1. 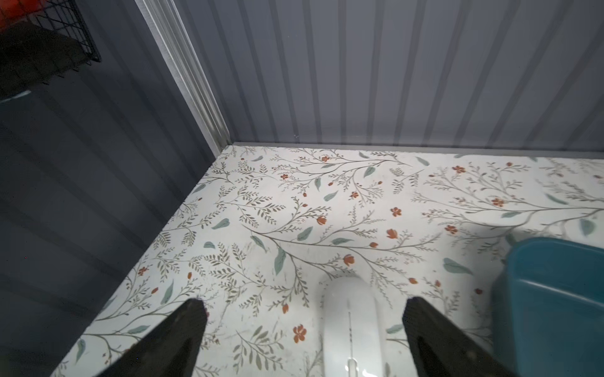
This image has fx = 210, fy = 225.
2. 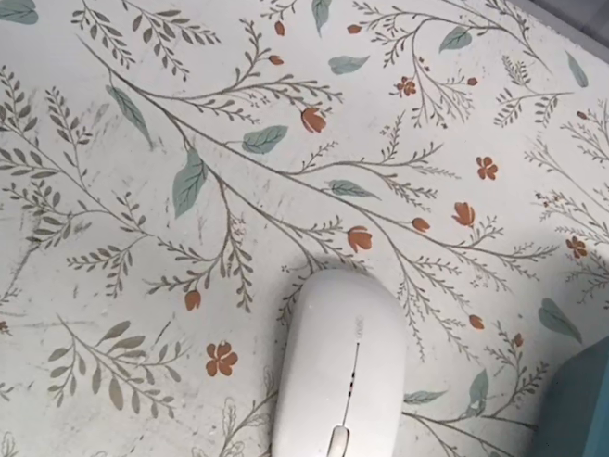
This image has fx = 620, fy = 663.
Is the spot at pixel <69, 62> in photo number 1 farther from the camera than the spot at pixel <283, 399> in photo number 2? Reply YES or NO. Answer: NO
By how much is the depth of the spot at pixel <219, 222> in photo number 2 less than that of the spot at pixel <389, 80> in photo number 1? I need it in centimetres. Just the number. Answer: 5.1
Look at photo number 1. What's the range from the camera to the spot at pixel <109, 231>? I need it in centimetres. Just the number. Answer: 34.4
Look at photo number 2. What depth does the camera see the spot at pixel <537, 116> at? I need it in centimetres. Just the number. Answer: 43.8
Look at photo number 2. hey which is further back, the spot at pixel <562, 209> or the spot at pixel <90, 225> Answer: spot at pixel <562, 209>
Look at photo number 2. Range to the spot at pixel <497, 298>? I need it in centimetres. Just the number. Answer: 36.5
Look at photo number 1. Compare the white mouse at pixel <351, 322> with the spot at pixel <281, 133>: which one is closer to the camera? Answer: white mouse at pixel <351, 322>
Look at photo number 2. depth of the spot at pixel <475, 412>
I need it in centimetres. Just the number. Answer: 33.0
